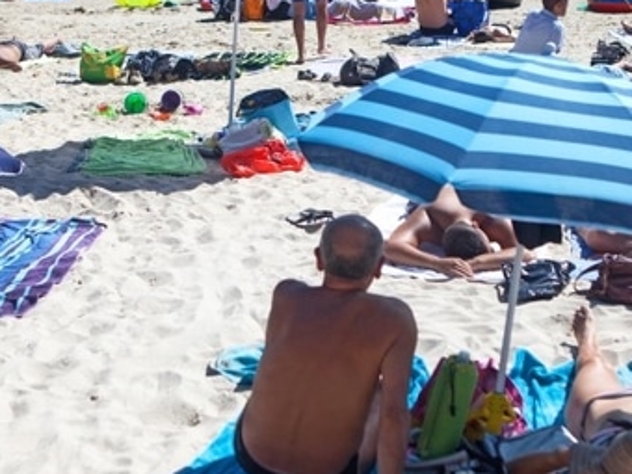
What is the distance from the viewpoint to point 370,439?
3640 millimetres

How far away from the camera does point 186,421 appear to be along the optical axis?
170 inches

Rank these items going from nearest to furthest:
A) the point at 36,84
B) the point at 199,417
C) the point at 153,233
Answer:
the point at 199,417, the point at 153,233, the point at 36,84

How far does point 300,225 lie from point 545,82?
286 centimetres

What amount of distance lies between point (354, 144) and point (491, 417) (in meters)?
1.16

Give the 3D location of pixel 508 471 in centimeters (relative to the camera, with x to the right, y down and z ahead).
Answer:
(61, 74, 365)

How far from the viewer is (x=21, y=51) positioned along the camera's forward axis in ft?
35.5

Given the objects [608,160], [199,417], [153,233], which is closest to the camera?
[608,160]

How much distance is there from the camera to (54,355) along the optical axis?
483 centimetres

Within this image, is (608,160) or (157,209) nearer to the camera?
(608,160)

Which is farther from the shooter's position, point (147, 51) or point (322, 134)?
point (147, 51)

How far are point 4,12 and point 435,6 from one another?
5580 millimetres

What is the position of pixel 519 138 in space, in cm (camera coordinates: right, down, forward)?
(60, -29, 333)

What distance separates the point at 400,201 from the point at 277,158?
1.02 meters

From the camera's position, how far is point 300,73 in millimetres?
9927

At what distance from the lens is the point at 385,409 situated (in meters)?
3.44

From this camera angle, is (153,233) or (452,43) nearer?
(153,233)

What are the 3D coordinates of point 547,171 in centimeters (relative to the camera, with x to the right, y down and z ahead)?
(65, -18, 321)

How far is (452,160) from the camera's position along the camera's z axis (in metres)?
3.28

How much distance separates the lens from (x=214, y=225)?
250 inches

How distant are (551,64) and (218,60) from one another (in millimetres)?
6573

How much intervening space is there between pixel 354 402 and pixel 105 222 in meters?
3.27

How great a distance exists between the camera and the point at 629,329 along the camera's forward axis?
5.01m
